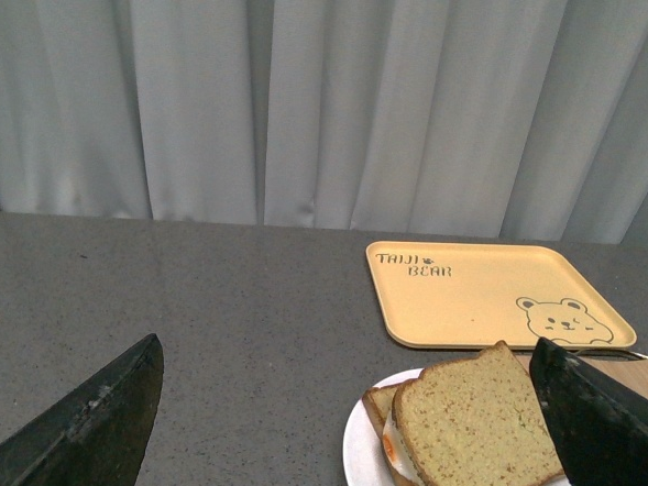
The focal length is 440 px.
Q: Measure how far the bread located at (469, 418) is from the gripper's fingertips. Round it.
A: 29cm
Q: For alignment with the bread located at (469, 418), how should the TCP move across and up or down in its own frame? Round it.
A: 12cm right; 20cm down
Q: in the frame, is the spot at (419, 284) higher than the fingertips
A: yes
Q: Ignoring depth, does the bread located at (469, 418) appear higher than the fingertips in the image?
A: no
